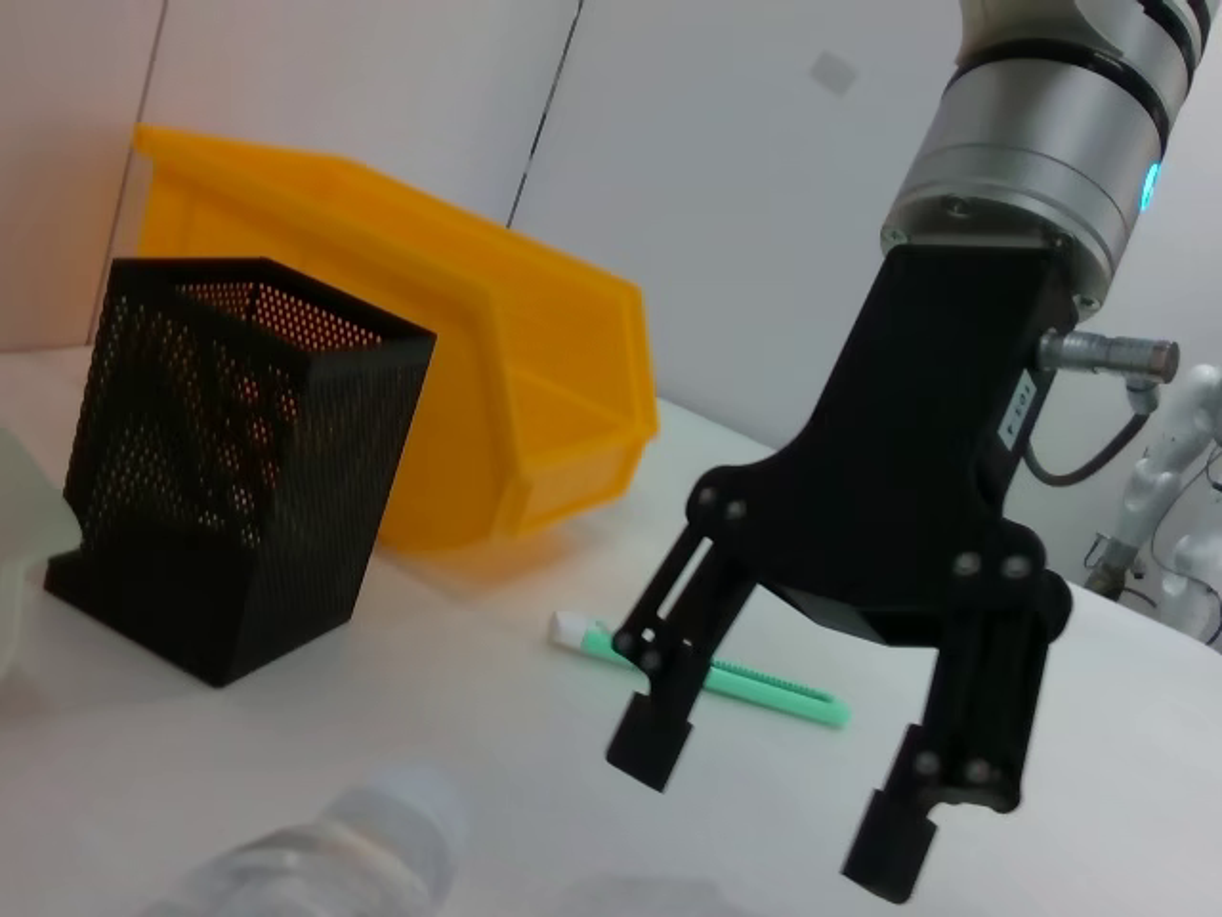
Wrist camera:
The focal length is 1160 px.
Teleop here, how wide is the pen holder so I can set the jaws?
About 9.5 cm
How far off is the pen holder from whoever took this picture?
About 32.1 cm
Sanity check: how long is the pen holder really?
About 13.3 cm
